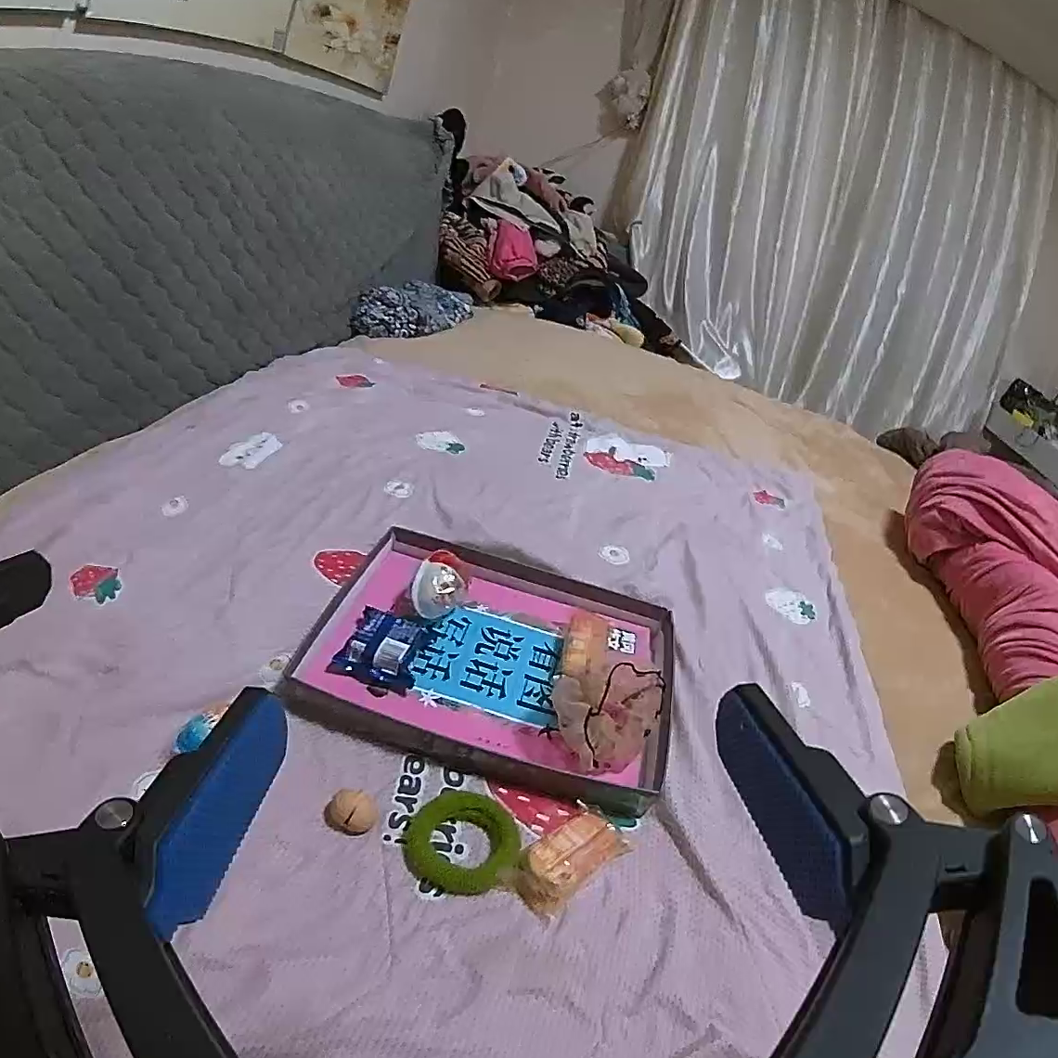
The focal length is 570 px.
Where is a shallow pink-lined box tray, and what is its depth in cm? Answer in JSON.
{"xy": [659, 626], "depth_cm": 57.1}
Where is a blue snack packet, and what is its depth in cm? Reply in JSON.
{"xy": [380, 650], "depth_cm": 45.8}
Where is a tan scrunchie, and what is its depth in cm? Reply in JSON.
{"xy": [608, 710], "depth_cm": 43.0}
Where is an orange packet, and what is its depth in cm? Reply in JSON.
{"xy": [571, 854], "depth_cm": 33.0}
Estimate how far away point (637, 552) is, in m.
0.678
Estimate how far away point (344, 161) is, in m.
1.112
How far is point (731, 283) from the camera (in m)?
2.266
